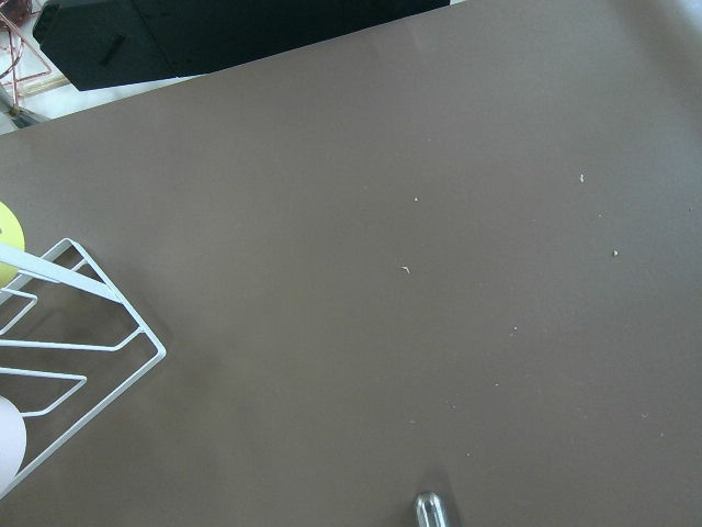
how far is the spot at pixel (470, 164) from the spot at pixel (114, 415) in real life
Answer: 36.6 cm
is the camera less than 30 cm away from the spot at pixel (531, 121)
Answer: no
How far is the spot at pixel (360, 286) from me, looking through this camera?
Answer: 43.1 cm
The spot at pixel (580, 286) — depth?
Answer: 42.8 cm
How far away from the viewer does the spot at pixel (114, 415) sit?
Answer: 40.9 cm
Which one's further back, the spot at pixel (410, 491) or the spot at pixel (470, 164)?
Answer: the spot at pixel (470, 164)
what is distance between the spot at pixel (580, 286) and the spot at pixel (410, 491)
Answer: 21.7 cm
